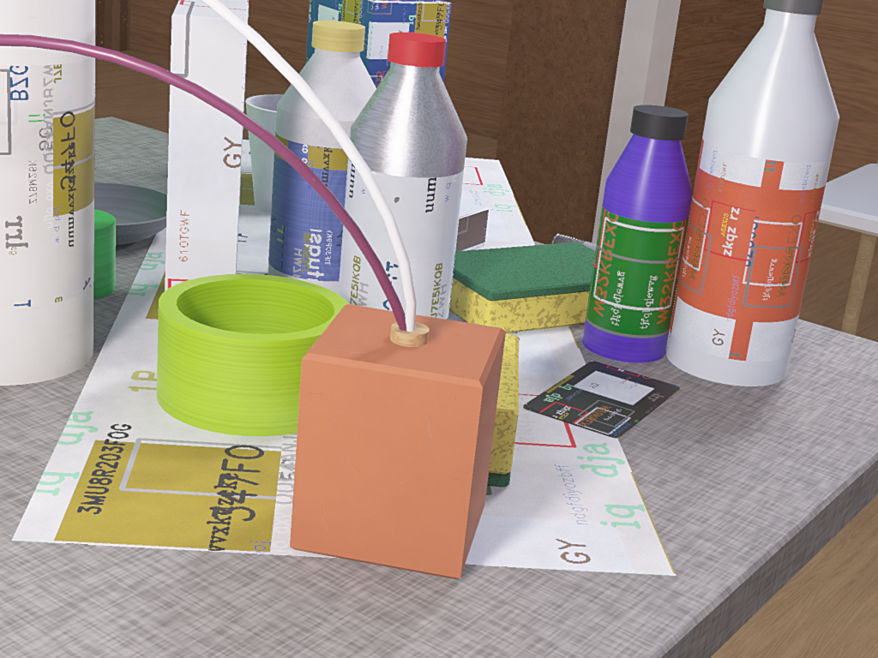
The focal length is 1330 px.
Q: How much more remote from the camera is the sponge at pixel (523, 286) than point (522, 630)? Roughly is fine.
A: Subtracting the depth of point (522, 630) from that of the sponge at pixel (523, 286) gives 29cm.
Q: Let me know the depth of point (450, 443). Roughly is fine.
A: Relative to the camera, point (450, 443) sits at a depth of 50cm.
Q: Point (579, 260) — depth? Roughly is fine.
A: By my estimate, point (579, 260) is 84cm from the camera.
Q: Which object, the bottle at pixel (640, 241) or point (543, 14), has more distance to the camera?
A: Of the bottle at pixel (640, 241) and point (543, 14), the one sitting further away is point (543, 14).
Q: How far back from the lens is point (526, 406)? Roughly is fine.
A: Seen from the camera, point (526, 406) lies at a depth of 68cm.
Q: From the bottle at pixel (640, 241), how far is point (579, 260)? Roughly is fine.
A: The vector from the bottle at pixel (640, 241) to point (579, 260) has a length of 11cm.
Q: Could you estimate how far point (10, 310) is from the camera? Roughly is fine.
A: The z-distance from the camera to point (10, 310) is 63cm.
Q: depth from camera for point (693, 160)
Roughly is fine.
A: Point (693, 160) sits 309cm from the camera.
